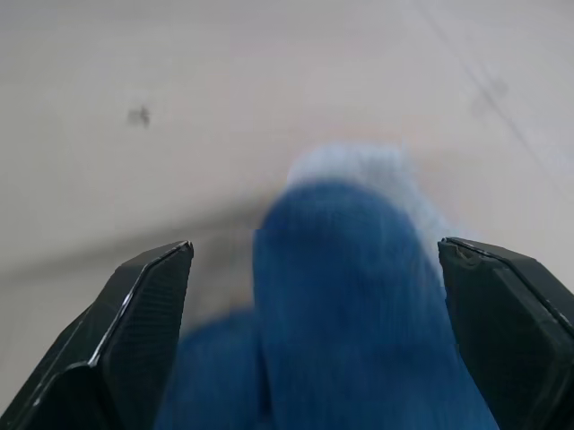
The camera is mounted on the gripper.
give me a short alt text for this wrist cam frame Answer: Blurry close-up of soft, fabric-like items between two dark gripper fingers over a pale surface.
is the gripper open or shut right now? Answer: The gripper is open, with a wide gap between its two fingers.
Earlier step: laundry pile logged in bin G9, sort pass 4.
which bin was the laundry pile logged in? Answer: Bin G9
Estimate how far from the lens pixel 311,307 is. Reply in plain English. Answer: The picture puts pixel 311,307 at a depth of 101 millimetres.
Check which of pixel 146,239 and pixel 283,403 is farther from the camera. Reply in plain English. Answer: Of the two, pixel 146,239 and pixel 283,403, the farther is pixel 146,239.
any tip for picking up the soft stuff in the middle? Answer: Pinch it gently, avoid snagging a neighbour.
